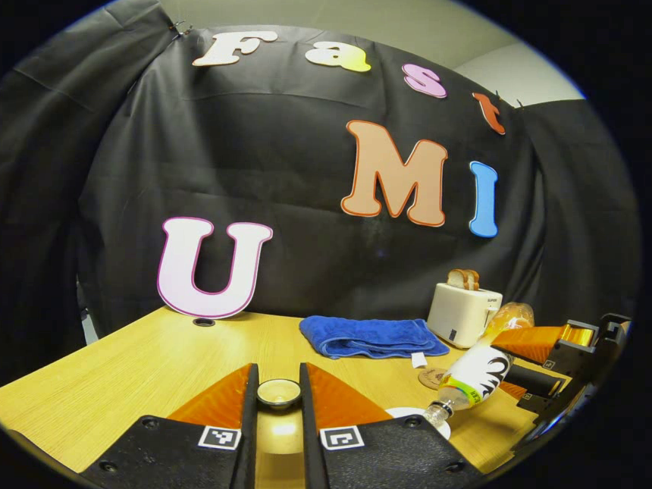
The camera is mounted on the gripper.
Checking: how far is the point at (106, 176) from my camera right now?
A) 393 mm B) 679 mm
A)
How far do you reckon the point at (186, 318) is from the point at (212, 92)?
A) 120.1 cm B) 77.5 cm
B)
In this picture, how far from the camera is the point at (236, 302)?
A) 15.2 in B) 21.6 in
B)
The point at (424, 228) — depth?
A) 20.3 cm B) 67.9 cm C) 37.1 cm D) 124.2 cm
B)
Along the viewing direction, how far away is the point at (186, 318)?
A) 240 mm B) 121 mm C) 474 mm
C)
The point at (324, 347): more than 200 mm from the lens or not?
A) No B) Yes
B)
